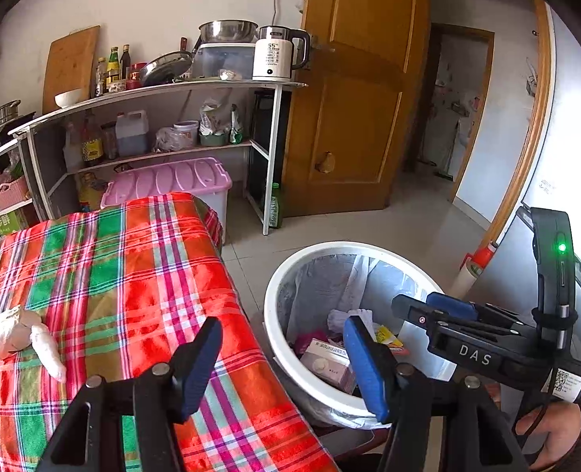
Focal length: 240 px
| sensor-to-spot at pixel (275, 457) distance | 0.4 feet |
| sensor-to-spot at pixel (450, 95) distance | 7.7 feet |
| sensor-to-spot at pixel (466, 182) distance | 6.3 feet |
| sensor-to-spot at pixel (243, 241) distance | 3.7 feet |
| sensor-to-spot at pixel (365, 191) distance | 4.8 feet |
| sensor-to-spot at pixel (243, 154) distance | 4.3 feet |
